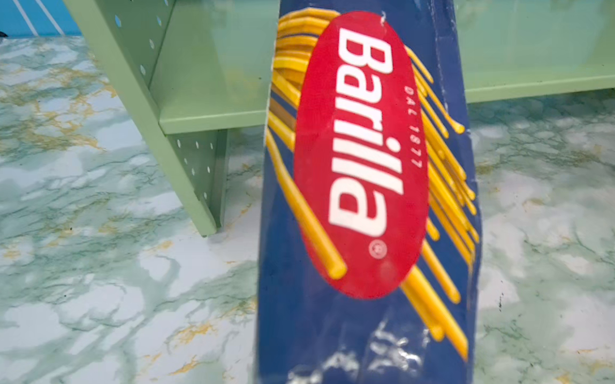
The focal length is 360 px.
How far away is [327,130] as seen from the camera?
87 mm

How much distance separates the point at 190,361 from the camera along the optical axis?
0.891 feet

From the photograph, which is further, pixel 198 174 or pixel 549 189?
pixel 549 189

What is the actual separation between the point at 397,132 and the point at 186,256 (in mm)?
273

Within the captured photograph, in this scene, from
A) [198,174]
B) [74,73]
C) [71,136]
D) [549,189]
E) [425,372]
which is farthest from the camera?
[74,73]

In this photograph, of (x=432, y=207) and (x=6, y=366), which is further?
(x=6, y=366)

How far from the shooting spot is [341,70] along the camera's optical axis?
9.9cm

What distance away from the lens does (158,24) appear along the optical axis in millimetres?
284

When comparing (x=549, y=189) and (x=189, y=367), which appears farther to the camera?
(x=549, y=189)

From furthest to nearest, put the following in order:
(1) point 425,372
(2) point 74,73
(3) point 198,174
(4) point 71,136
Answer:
(2) point 74,73 → (4) point 71,136 → (3) point 198,174 → (1) point 425,372

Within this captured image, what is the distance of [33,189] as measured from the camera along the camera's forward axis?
390 millimetres

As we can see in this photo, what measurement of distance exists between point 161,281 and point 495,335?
264 mm

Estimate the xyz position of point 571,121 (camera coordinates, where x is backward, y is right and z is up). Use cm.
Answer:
(-37.5, 30.9, 7.8)

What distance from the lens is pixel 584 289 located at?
26.0 centimetres

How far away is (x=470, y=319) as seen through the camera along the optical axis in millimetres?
69

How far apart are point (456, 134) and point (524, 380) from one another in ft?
0.724

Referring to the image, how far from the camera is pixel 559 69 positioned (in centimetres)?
23.2

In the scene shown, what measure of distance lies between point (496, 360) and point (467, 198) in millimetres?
212

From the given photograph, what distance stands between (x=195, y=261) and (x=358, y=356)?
10.99 inches

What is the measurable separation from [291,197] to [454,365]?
4.5 centimetres

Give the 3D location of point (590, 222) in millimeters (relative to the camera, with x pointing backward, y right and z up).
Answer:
(-295, 263, -27)

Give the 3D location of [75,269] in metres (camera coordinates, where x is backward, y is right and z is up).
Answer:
(-0.330, -0.183, -0.059)

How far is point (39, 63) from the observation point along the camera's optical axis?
1.719ft
